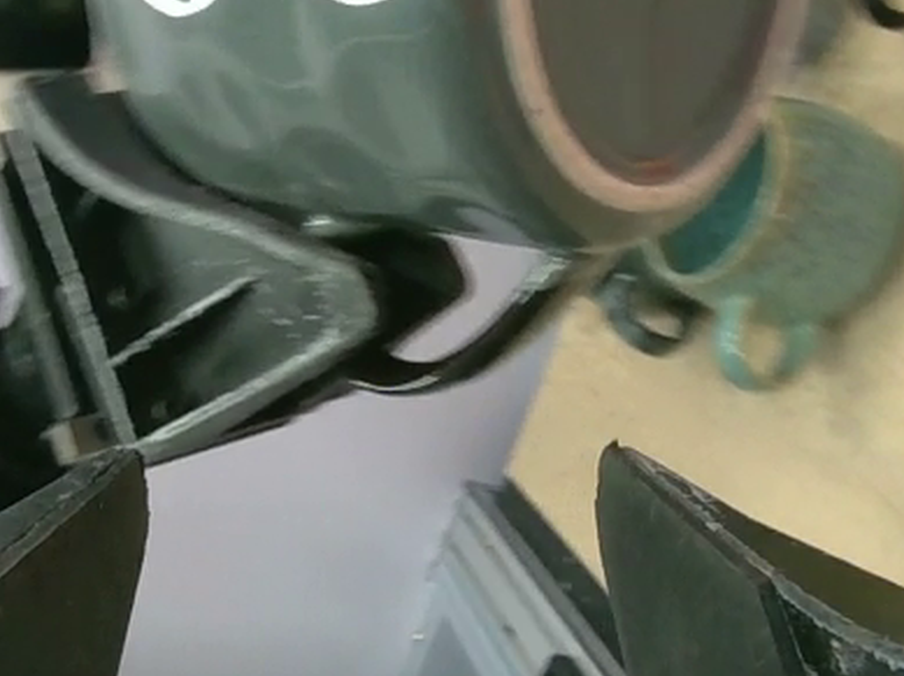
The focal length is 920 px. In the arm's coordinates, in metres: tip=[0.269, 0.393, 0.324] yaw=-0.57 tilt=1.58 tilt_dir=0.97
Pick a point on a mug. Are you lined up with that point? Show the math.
Mug: at (793, 245)
Going straight down, the gripper lands: right of the image
Offset right in the image ≈ -0.055 m
Offset up in the image ≈ 0.215 m
Image right, in the arm's axes = (cos(yaw), sin(yaw)) = (cos(-0.57), sin(-0.57)) = (0.842, -0.540)
Image up, in the arm's axes = (-sin(yaw), cos(yaw)) = (0.540, 0.842)
Move = offset right × image right + offset up × image up = -0.055 × (0.842, -0.540) + 0.215 × (0.540, 0.842) = (0.070, 0.211) m
Target = tip + move = (0.269, 0.393) + (0.070, 0.211) = (0.339, 0.604) m
Length of the move = √(0.070² + 0.211²) = 0.222 m
Lined up (within 0.02 m)? 0.222 ≥ 0.02, so no
